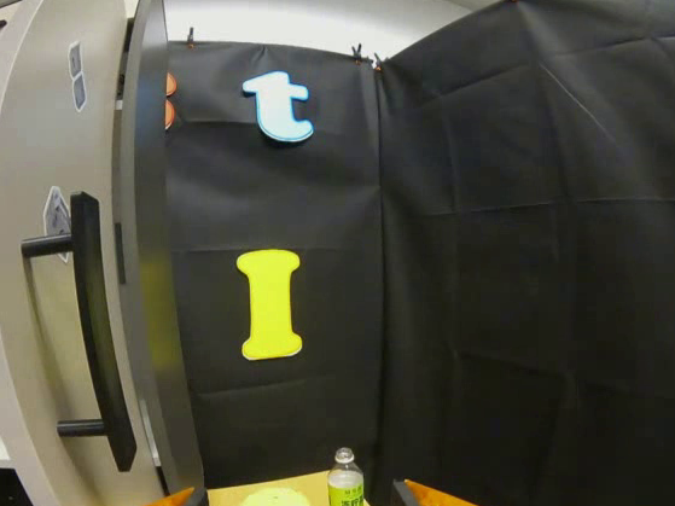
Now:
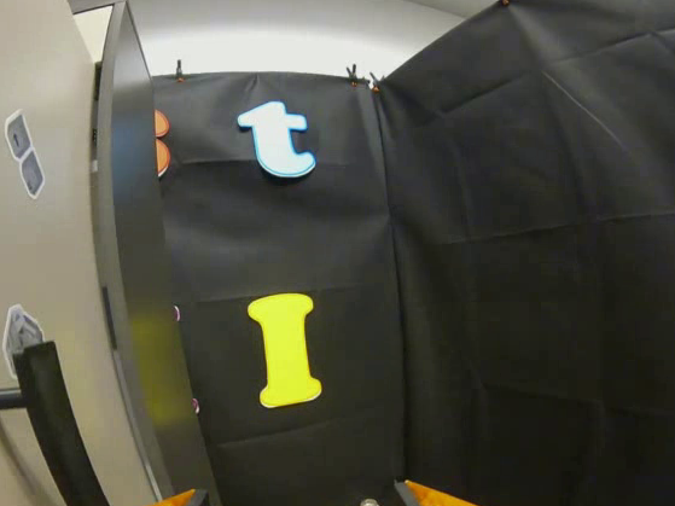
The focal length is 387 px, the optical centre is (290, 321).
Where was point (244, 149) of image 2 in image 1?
[246, 112]
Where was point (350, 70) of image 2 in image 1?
[355, 49]
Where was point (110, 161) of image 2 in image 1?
[134, 105]
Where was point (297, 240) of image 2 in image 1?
[290, 202]
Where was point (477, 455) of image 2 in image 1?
[448, 421]
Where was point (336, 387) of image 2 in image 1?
[316, 344]
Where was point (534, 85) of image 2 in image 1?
[530, 73]
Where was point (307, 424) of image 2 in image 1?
[286, 379]
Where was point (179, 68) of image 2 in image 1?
[191, 35]
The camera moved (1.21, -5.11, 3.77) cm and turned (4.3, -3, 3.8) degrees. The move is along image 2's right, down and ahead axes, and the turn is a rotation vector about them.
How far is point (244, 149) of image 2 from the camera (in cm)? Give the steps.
Same point in image 1: (246, 112)
Lens distortion: too large to triangulate
Depth by eye ≈ 97.5 cm
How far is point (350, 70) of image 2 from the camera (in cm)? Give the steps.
Same point in image 1: (355, 49)
Lens distortion: too large to triangulate
Depth by eye ≈ 107.5 cm
